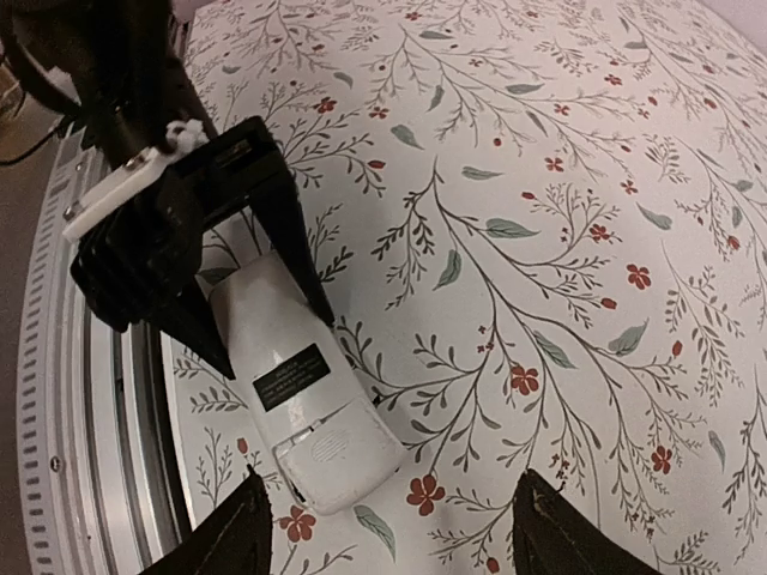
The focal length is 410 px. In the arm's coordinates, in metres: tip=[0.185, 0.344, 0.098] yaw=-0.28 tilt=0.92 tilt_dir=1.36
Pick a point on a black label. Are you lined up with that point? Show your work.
Black label: at (305, 368)
Where the gripper would land if lowered straight down: (410, 486)
Gap right in the image ≈ -0.046 m
Gap up in the image ≈ 0.055 m
Image right, in the arm's axes = (cos(yaw), sin(yaw)) = (cos(-0.28), sin(-0.28)) = (0.961, -0.276)
Image up, in the arm's axes = (-sin(yaw), cos(yaw)) = (0.276, 0.961)
Move = gap right × image right + gap up × image up = -0.046 × (0.961, -0.276) + 0.055 × (0.276, 0.961) = (-0.029, 0.066) m
Goal = tip + move = (0.185, 0.344) + (-0.029, 0.066) = (0.156, 0.410) m
Distance to move = √((-0.029)² + 0.066²) = 0.072 m
Lined up (within 0.02 m)? 0.072 ≥ 0.02, so no
